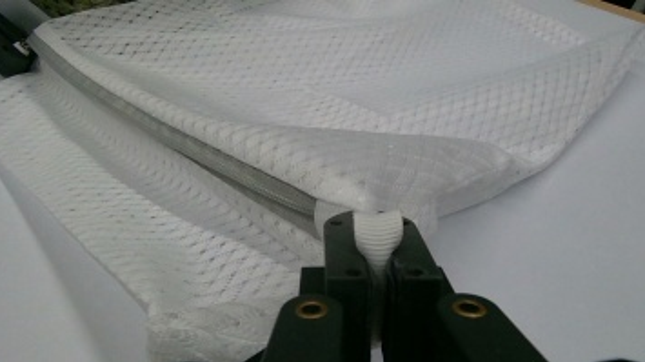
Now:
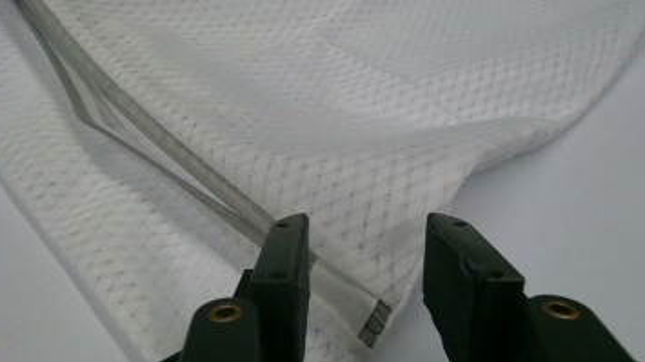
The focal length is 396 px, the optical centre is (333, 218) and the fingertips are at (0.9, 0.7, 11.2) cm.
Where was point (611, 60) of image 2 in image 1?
[584, 100]
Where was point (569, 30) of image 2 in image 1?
[544, 68]
